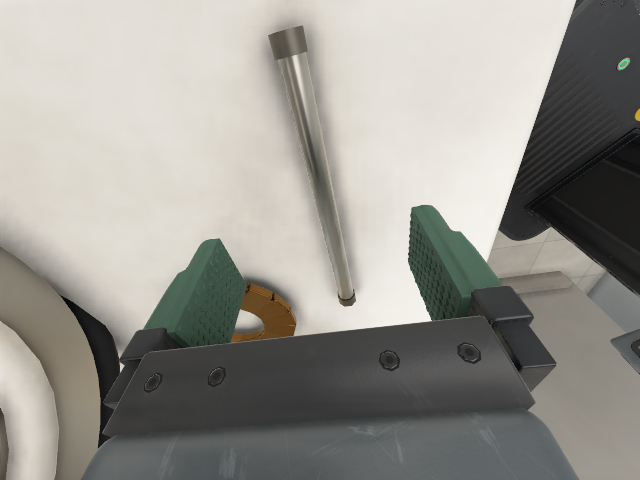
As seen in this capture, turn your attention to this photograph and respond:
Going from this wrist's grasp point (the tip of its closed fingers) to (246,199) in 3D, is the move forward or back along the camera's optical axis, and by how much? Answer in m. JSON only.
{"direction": "forward", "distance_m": 0.021}

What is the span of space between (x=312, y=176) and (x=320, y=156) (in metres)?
0.012

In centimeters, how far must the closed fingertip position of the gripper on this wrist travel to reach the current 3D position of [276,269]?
7.2

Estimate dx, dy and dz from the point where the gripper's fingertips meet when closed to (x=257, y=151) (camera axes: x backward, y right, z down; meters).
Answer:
(-0.002, -0.033, -0.054)

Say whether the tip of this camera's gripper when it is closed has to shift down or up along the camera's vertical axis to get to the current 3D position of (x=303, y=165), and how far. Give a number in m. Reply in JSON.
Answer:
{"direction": "up", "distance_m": 0.048}

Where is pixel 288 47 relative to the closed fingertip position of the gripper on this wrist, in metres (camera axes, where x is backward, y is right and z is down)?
(0.037, -0.011, -0.080)

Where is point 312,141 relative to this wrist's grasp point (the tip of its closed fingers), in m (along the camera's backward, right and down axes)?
(0.013, -0.003, -0.053)

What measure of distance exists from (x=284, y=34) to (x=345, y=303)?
0.170 metres

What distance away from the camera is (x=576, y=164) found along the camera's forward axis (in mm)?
650

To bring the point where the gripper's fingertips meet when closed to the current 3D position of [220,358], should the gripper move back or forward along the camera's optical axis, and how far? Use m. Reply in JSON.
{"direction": "back", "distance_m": 0.066}

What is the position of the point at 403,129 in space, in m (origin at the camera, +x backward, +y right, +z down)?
(-0.127, 0.043, -0.057)

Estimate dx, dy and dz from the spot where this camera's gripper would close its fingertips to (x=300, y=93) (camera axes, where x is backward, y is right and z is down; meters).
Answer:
(0.026, -0.008, -0.069)

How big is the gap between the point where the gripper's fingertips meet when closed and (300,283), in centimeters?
8.0

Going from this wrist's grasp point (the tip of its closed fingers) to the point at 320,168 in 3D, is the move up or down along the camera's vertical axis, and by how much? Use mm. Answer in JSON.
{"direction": "up", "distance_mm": 43}

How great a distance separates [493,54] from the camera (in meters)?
0.107

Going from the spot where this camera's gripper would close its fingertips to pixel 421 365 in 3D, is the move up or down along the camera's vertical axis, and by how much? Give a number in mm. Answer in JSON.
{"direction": "down", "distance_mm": 23}

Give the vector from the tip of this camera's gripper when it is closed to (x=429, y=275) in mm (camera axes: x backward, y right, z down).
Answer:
(30, 46, 9)

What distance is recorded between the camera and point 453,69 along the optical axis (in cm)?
11.1

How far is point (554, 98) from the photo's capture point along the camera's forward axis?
0.550 m
